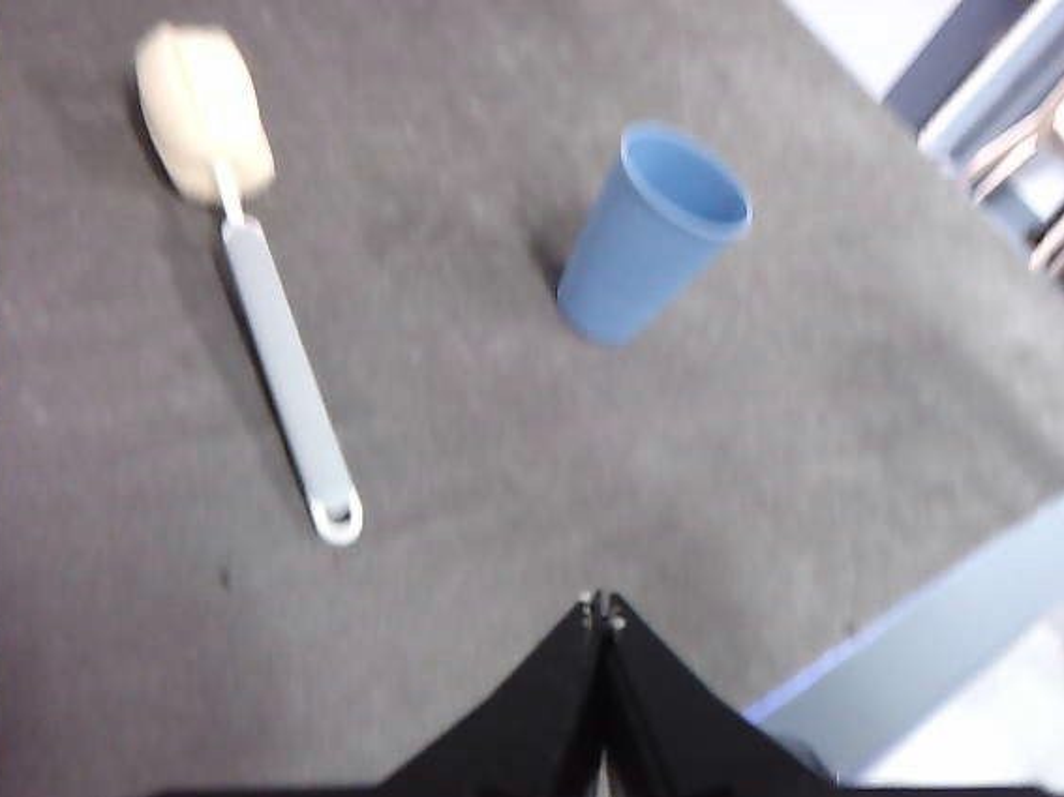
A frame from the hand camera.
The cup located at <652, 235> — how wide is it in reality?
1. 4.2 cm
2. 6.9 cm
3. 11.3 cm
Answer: 2
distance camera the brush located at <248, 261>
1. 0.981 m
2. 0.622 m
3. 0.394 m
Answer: 3
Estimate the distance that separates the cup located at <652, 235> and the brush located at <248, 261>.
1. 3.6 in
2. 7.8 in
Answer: 2
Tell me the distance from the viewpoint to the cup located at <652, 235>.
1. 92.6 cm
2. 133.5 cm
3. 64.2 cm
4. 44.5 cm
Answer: 4
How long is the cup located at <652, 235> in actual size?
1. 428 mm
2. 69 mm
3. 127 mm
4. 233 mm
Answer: 3
